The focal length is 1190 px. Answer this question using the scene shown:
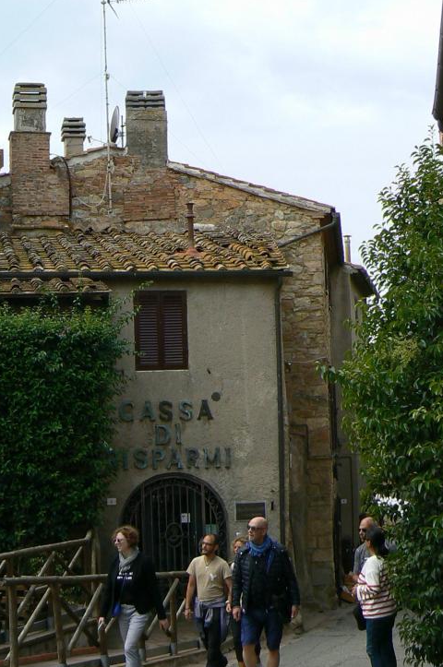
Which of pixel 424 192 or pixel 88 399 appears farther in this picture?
pixel 88 399

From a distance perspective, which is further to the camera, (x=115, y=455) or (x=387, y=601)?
(x=115, y=455)

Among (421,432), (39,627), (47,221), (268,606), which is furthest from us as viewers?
(47,221)

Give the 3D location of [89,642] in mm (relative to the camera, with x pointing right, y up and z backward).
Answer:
(-1504, -3511, -13392)

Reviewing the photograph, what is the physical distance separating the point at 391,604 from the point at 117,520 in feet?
30.2

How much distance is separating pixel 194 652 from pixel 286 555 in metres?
4.49

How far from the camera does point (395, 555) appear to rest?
981 centimetres

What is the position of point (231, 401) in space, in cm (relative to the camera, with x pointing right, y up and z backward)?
(16, -114, -1980)

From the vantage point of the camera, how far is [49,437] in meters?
17.4

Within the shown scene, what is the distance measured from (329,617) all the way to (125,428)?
508 centimetres

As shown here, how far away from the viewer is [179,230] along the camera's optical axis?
23.9 meters

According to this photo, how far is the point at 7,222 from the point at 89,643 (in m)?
12.1

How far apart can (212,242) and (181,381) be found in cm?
315

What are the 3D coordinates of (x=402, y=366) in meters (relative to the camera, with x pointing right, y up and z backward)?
(1.44, -0.26, -9.45)

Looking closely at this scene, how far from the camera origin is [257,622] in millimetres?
11064

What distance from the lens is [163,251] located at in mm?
20842

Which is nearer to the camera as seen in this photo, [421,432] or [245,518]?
[421,432]

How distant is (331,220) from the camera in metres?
23.8

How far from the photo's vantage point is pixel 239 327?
19.9m

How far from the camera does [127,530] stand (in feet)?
37.7

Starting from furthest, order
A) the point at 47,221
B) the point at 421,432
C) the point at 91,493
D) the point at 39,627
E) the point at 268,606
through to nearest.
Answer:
the point at 47,221
the point at 91,493
the point at 39,627
the point at 268,606
the point at 421,432

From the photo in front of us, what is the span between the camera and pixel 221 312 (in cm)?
1992

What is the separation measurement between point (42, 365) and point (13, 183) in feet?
23.8
